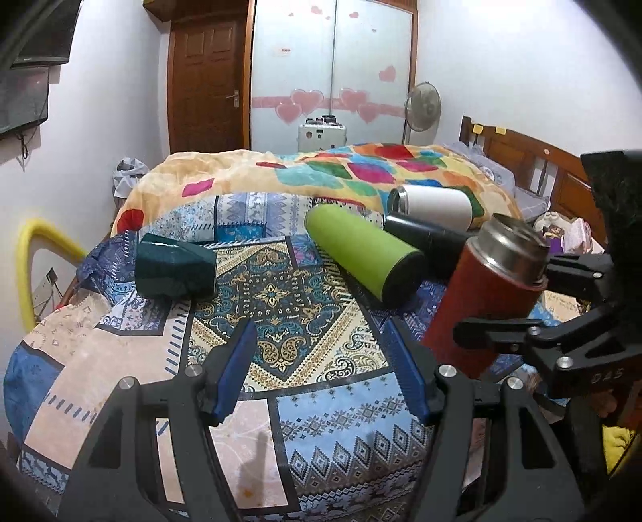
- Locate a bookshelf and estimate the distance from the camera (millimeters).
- This photo doesn't show any bookshelf.
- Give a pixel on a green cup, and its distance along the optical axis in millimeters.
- (361,250), 250 mm
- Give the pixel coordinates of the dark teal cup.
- (174,266)
